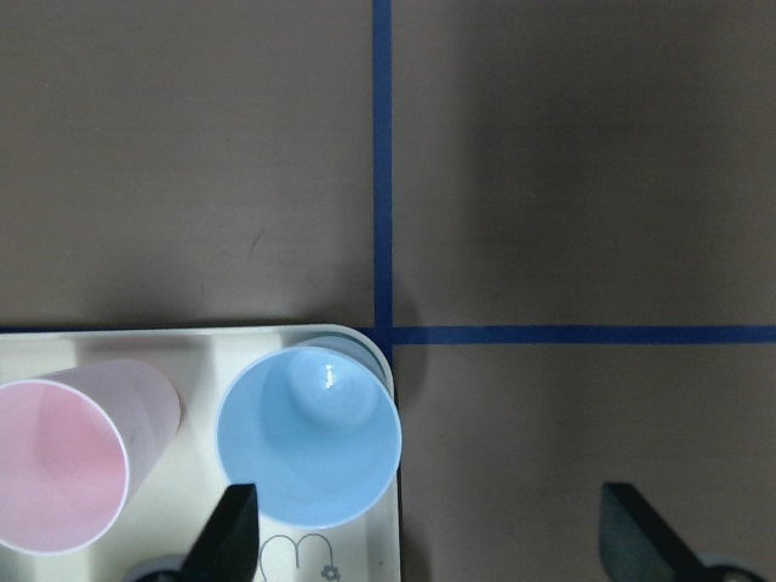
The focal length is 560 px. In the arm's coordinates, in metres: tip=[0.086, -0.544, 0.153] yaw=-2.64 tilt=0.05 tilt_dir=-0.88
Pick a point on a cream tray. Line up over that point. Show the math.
Cream tray: pixel (123, 344)
Going straight down, the gripper lands at: (418, 378)
Offset right in the image ≈ -0.163 m
Offset up in the image ≈ 0.022 m
Image right, in the arm's axes = (cos(yaw), sin(yaw)) = (cos(-2.64), sin(-2.64)) = (-0.877, -0.481)
Image up, in the arm's axes = (-sin(yaw), cos(yaw)) = (0.481, -0.877)
Move = offset right × image right + offset up × image up = -0.163 × (-0.877, -0.481) + 0.022 × (0.481, -0.877) = (0.154, 0.059) m
Target = tip + move = (0.086, -0.544) + (0.154, 0.059) = (0.240, -0.485) m
Length of the move = √(0.154² + 0.059²) = 0.165 m
Lined up before moving (within 0.02 m)? 0.165 ≥ 0.02, so no
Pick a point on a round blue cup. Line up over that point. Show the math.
Round blue cup: pixel (309, 437)
Going straight down, the gripper lands at: (418, 378)
Offset right in the image ≈ -0.060 m
Offset up in the image ≈ -0.029 m
Image right, in the arm's axes = (cos(yaw), sin(yaw)) = (cos(-2.64), sin(-2.64)) = (-0.877, -0.481)
Image up, in the arm's axes = (-sin(yaw), cos(yaw)) = (0.481, -0.877)
Move = offset right × image right + offset up × image up = -0.060 × (-0.877, -0.481) + (-0.029) × (0.481, -0.877) = (0.039, 0.054) m
Target = tip + move = (0.086, -0.544) + (0.039, 0.054) = (0.125, -0.490) m
Length of the move = √(0.039² + 0.054²) = 0.067 m
Lined up before moving (within 0.02 m)? 0.067 ≥ 0.02, so no
